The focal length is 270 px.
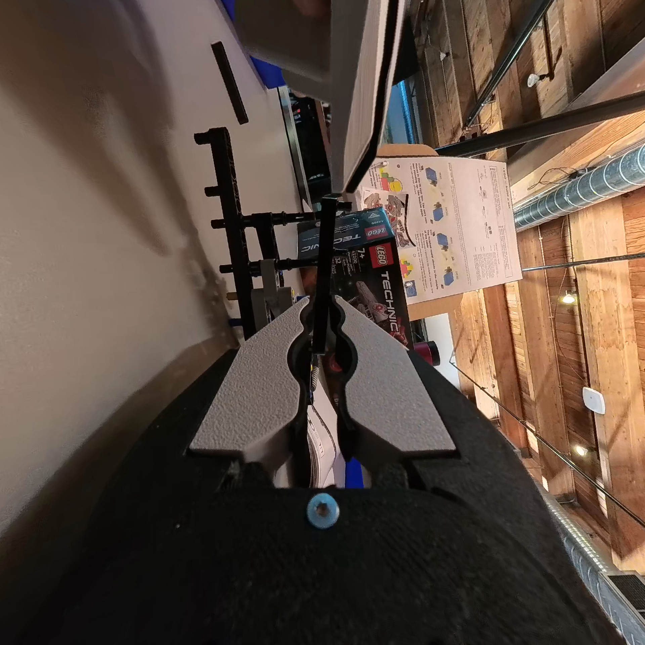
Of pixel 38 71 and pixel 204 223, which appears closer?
pixel 38 71

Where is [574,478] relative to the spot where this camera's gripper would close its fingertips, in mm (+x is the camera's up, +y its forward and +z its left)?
(-2445, 4062, -3922)

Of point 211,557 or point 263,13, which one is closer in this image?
point 211,557

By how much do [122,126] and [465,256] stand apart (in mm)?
606

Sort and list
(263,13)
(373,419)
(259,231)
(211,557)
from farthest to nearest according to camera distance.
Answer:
(259,231) > (263,13) > (373,419) > (211,557)

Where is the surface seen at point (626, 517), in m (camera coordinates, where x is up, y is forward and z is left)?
(-2.187, 3.035, -3.412)

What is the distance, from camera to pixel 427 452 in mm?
64

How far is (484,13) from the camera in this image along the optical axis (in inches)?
162.50

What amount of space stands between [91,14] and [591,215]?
3.98 metres

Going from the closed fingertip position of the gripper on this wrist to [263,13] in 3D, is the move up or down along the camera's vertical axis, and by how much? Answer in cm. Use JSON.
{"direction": "up", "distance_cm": 10.2}

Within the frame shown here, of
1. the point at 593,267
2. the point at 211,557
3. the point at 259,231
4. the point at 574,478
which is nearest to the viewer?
the point at 211,557

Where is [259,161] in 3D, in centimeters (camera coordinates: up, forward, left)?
(17.8, 29.8, 6.9)

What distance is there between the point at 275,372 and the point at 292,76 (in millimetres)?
157

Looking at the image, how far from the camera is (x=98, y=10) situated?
108 millimetres

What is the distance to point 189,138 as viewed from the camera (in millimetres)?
159

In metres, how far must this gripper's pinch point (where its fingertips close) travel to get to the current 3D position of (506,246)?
0.67

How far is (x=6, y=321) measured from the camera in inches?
2.44

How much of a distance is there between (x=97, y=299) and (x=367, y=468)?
95 millimetres

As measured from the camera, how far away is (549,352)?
13.462 feet

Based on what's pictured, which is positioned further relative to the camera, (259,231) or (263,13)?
(259,231)

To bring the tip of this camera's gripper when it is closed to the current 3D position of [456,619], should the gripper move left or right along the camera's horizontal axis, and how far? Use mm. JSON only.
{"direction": "right", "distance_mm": 19}

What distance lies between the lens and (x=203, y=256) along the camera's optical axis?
0.488 feet

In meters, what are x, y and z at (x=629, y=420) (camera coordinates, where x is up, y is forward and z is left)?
(-1.054, 2.914, -3.304)

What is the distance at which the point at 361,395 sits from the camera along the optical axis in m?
0.08

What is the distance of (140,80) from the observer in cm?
12.5

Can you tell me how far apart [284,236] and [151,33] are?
0.701ft

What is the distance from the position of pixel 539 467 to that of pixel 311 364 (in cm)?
662.9
